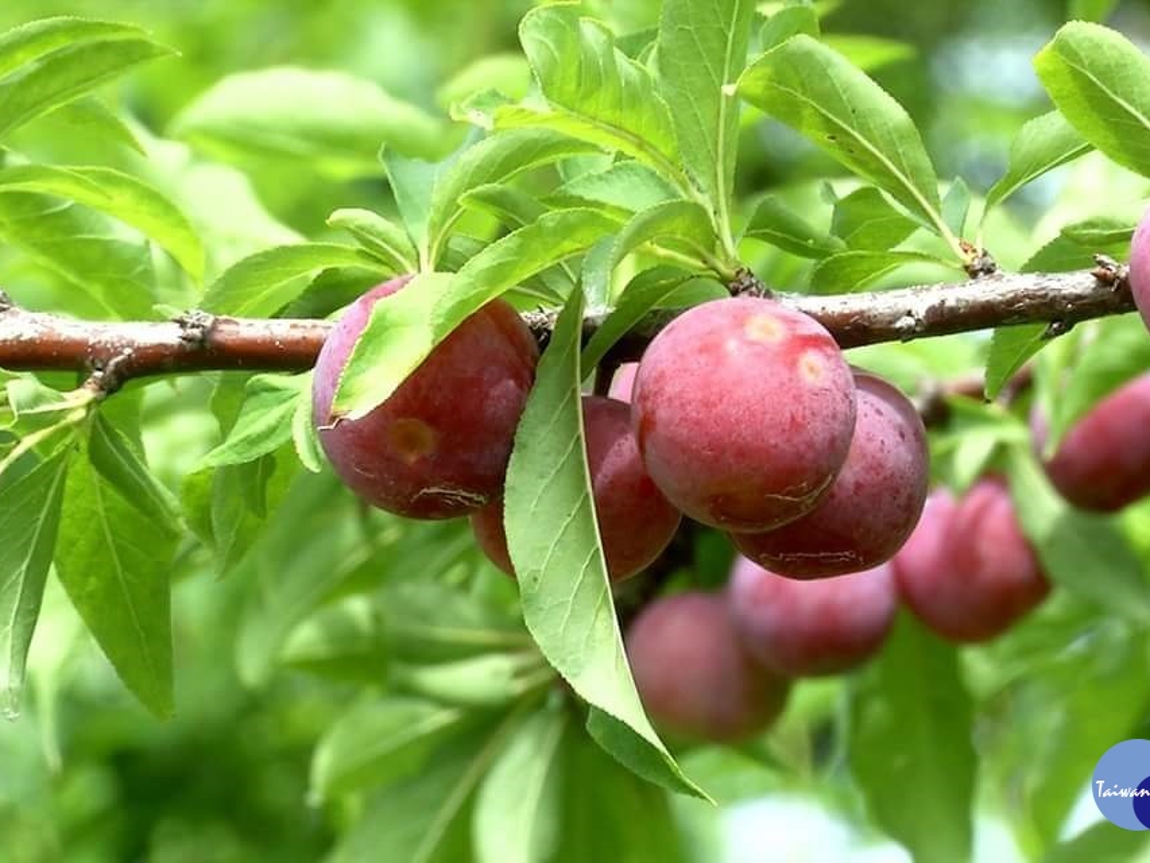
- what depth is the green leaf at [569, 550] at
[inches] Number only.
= 20.7
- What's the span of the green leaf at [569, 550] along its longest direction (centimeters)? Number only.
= 9.9
